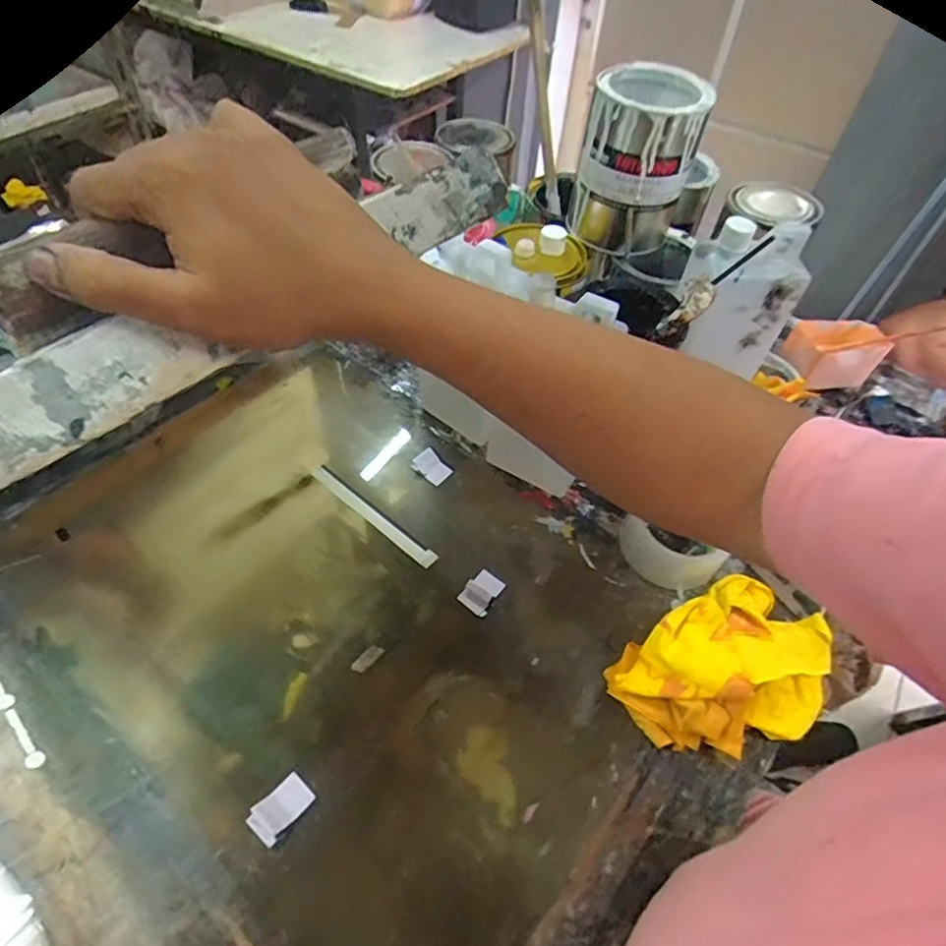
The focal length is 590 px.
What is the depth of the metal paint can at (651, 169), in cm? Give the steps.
Edge pixels: (664, 64), (601, 249)
Real size: about 19.8 cm
Size in the image = sqrt((664 - 601)^2 + (249 - 64)^2) = 195 px
Depth = focal length * real size / size in the image = 590 * 19.8 / 195 = 59.9 cm
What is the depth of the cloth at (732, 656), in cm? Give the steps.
Edge pixels: (603, 672), (831, 672)
Real size: about 19.1 cm
Size in the image = 831 - 603 = 228 px
Depth = focal length * real size / size in the image = 590 * 19.1 / 228 = 49.4 cm
